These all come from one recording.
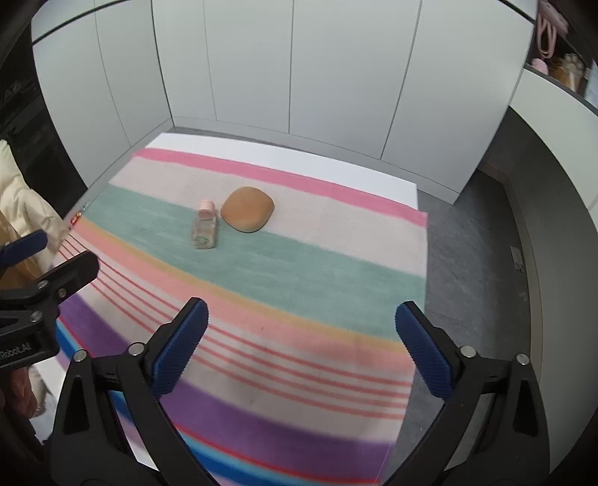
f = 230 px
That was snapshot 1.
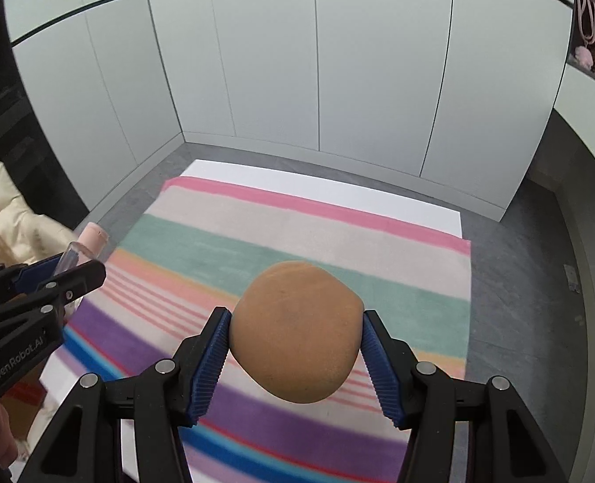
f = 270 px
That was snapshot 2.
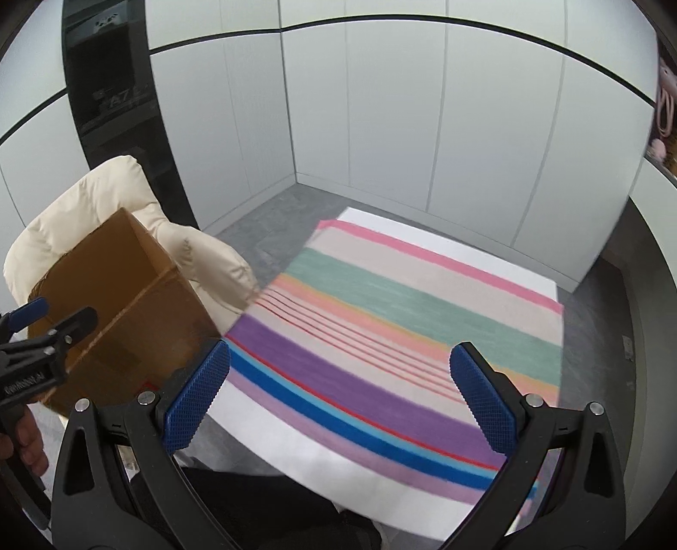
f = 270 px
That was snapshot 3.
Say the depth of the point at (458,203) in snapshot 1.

approximately 995 mm

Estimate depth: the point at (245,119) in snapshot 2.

approximately 1235 mm

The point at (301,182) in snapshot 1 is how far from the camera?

approximately 331 mm

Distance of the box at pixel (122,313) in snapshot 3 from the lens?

approximately 229 mm

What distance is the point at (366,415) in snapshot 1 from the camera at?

approximately 160 mm

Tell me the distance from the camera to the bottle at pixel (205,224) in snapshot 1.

approximately 260 mm

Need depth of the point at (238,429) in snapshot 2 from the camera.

approximately 231 mm

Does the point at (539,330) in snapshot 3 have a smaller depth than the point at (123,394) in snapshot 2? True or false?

false

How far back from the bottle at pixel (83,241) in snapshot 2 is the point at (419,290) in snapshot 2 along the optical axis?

approximately 187 mm

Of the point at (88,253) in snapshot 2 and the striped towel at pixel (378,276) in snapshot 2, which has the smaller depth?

the point at (88,253) in snapshot 2

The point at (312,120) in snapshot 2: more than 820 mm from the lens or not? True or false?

true

